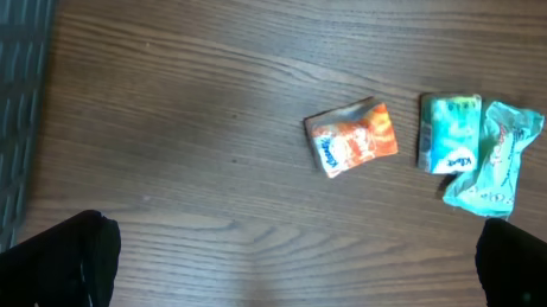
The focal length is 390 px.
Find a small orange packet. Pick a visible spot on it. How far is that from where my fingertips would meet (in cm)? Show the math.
Where the fingertips would meet: at (290, 234), depth ≈ 9.5 cm
Small orange packet: at (351, 132), depth ≈ 34.1 cm
Forward = object depth − fingertip depth = 34.1 − 9.5 = 24.6 cm
Right of the fingertips ≈ 5.2 cm
Down from the fingertips ≈ -0.4 cm
Straight-line distance = √(forward² + right² + down²) = √(24.6² + 5.2² + (-0.4)²) = 25.1 cm
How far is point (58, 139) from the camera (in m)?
0.336
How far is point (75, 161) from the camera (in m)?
0.340
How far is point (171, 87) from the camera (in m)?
0.345
